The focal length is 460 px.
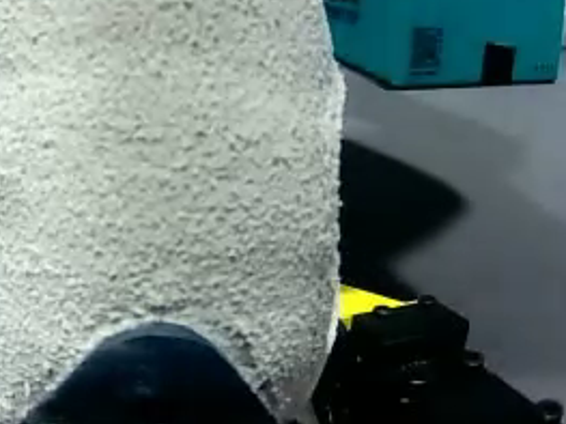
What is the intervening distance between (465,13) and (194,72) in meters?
0.45

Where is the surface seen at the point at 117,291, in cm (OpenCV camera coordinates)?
(-2.2, 1.2, 6.0)

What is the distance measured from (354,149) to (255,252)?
23.7cm

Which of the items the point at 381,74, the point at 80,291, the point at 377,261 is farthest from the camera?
the point at 381,74

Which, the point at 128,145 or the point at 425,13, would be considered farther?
the point at 425,13

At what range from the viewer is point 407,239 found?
0.682 feet

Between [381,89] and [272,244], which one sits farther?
[381,89]

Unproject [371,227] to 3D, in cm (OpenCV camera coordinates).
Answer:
(4.2, 0.8, 21.6)

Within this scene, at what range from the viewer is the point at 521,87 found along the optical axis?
1.611ft

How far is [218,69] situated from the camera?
2.51 inches

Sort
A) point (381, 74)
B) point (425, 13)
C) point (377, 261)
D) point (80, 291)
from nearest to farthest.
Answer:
1. point (80, 291)
2. point (377, 261)
3. point (425, 13)
4. point (381, 74)

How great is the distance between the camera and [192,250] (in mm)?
64

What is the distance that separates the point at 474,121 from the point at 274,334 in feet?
1.15

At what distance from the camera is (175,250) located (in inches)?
2.50

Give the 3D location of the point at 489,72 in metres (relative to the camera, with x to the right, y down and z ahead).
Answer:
(0.245, -0.139, 0.469)

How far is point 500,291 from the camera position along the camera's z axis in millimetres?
176

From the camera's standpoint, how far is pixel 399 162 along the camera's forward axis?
283 mm

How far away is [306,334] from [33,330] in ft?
0.14

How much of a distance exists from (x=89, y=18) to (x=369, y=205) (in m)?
0.19

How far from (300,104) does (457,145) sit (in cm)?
27.7

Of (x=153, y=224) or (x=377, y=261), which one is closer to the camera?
(x=153, y=224)

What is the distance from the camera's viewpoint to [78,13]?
0.06 metres

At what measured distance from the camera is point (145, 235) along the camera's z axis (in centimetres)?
6.2
